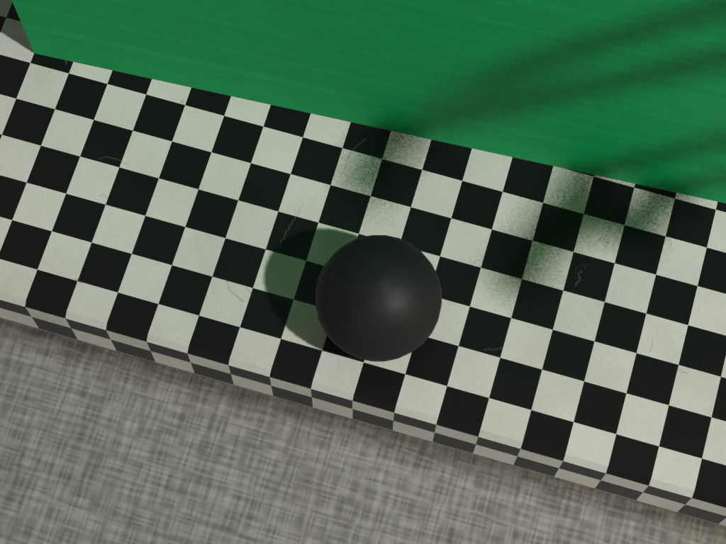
### Which of the spot at pixel 13,514 or the spot at pixel 517,60 is the shorter distance from the camera? Tell me briefly.
The spot at pixel 517,60.

### How far does the camera sit from the ball at pixel 378,298? I need it in cm. Tell me briefly.
Estimated at 50.1 cm.

### For this image, determine the depth of the spot at pixel 464,98. I need it in cm. Tell me briefly.
52.4 cm from the camera.

### Estimate the camera's range to the spot at pixel 464,124. I need it in cm. Tell me briefly.
The depth is 54.3 cm.

### From the camera, how far is the spot at pixel 108,39? I need it in cm. Tell me briefly.
Somewhere near 54.5 cm.

